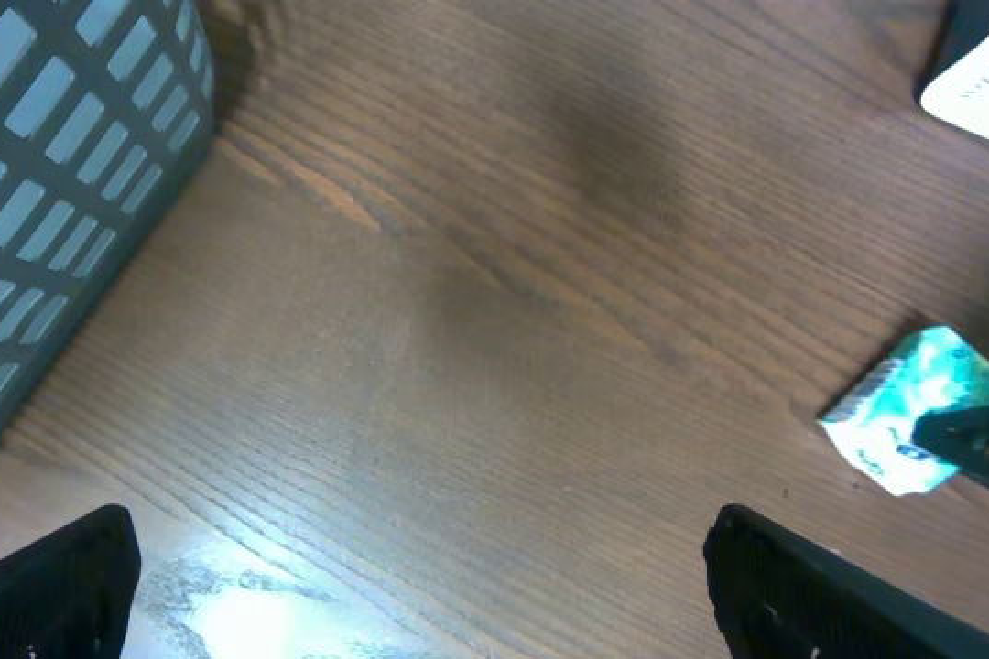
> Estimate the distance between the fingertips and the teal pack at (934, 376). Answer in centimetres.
roughly 33cm
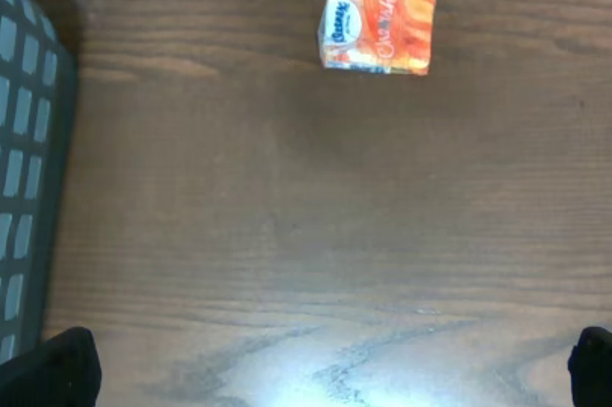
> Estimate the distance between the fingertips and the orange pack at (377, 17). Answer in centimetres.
roughly 28cm
